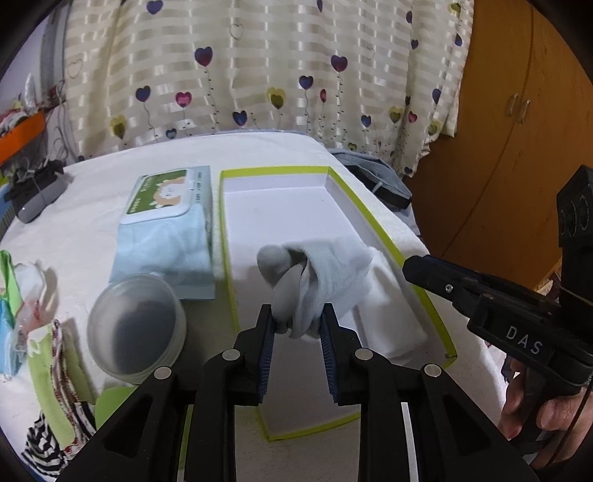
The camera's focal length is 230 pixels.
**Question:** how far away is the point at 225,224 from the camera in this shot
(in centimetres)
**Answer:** 22.5

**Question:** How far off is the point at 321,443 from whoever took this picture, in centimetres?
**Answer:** 11.6

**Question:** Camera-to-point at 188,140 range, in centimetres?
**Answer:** 40.4

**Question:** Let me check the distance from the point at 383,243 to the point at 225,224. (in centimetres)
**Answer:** 16.3

